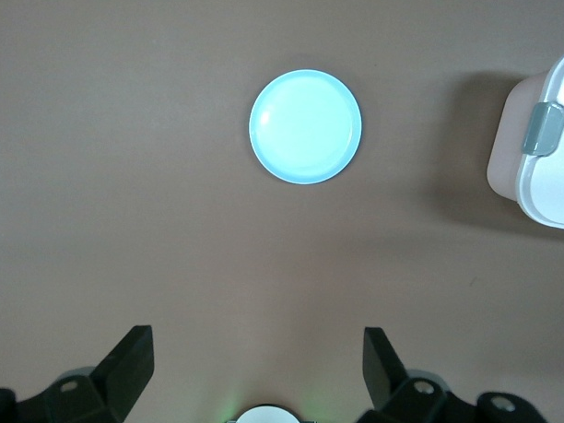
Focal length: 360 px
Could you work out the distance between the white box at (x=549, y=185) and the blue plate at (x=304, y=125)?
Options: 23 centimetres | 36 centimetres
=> 36 centimetres
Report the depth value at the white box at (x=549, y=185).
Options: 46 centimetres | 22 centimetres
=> 46 centimetres
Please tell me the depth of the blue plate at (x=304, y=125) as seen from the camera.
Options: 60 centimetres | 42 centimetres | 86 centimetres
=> 60 centimetres
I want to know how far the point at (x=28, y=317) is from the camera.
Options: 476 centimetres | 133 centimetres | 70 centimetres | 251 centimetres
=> 70 centimetres
